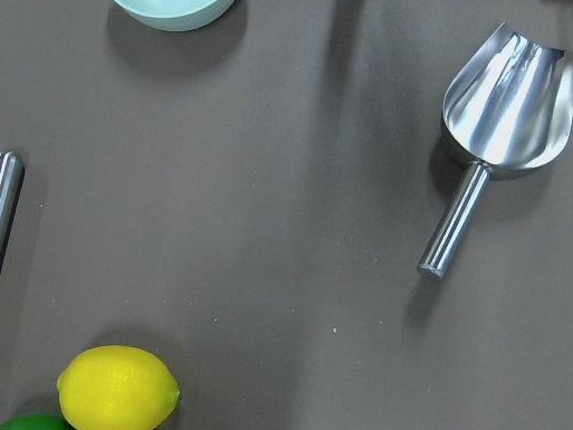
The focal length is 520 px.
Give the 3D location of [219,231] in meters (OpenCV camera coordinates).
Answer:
(-0.057, 0.014, 0.438)

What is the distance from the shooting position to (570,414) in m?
0.39

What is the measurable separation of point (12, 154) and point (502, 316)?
1.419 feet

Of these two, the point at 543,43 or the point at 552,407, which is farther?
the point at 543,43

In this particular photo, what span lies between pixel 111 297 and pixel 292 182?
7.17 inches

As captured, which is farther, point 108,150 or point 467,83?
point 108,150

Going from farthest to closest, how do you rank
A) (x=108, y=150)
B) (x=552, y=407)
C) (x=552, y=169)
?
(x=108, y=150)
(x=552, y=169)
(x=552, y=407)

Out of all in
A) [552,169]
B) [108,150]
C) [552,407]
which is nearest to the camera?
[552,407]

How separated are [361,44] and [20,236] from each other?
0.35 metres

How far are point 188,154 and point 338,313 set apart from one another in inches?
7.47

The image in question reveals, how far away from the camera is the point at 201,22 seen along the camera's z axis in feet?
1.51

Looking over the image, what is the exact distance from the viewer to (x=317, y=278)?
42.3 centimetres

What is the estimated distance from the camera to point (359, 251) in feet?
1.40

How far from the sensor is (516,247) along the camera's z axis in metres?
0.42

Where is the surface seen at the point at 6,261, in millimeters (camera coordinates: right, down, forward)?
(-246, 41, 443)

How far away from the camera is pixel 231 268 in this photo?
42.9 centimetres

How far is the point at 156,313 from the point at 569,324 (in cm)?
32.6

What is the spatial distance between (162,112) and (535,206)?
328 millimetres

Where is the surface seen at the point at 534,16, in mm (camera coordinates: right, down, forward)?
(217, -174, 467)

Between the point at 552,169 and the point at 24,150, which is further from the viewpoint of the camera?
the point at 24,150

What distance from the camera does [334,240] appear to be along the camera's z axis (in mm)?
430

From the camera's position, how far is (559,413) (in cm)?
38.8

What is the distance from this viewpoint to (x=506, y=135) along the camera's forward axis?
41.4cm
